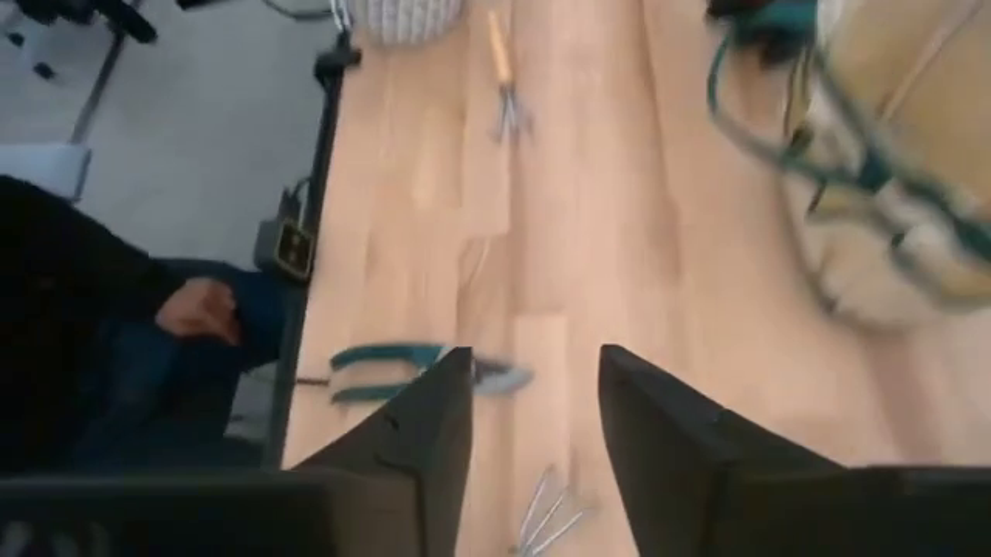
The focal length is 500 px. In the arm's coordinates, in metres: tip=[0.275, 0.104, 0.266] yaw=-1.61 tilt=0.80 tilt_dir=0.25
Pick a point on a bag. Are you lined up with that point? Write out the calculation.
Bag: pixel (883, 160)
Going straight down, the gripper lands at: (615, 454)
Offset right in the picture ≈ 0.152 m
Offset up in the picture ≈ 0.129 m
Picture right, in the arm's axes = (cos(yaw), sin(yaw)) = (cos(-1.61), sin(-1.61)) = (-0.039, -0.999)
Picture up, in the arm's axes = (-sin(yaw), cos(yaw)) = (0.999, -0.039)
Move = offset right × picture right + offset up × picture up = 0.152 × (-0.039, -0.999) + 0.129 × (0.999, -0.039) = (0.123, -0.157) m
Target = tip + move = (0.275, 0.104) + (0.123, -0.157) = (0.398, -0.053) m
Distance to move = √(0.123² + (-0.157)²) = 0.199 m
Lined up (within 0.02 m)? 0.199 ≥ 0.02, so no
